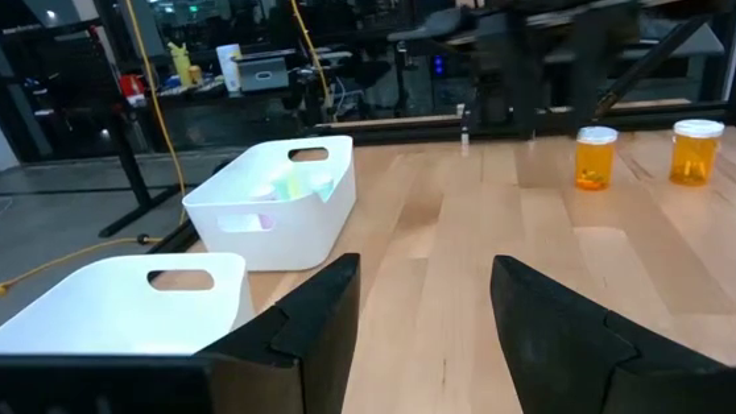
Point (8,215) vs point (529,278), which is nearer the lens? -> point (529,278)
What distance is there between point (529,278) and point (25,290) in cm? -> 264.7 cm
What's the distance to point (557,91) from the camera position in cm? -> 98.8 cm
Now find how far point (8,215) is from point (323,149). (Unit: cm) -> 348.0 cm
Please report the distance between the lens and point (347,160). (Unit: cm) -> 53.1 cm
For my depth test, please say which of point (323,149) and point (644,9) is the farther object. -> point (323,149)
